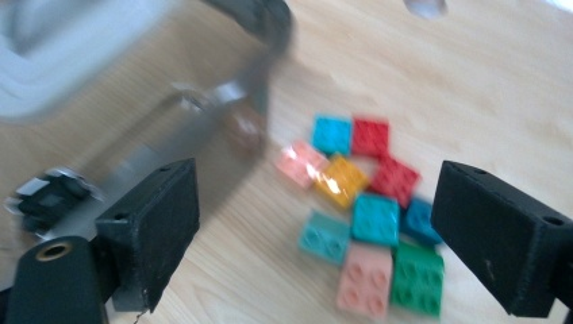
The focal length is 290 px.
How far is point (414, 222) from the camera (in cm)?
21.2
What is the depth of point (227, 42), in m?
0.323
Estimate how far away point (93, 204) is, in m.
0.202
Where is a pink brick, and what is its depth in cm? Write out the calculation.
Pixel: (366, 270)
Opposite edges: (340, 276), (390, 285)
Apparent size = sqrt((390 - 340)^2 + (285 - 276)^2) = 51 px
Physical size ≈ 3.3 cm
Distance = focal length * physical size / apparent size = 290 * 3.3 / 51 = 18.8 cm
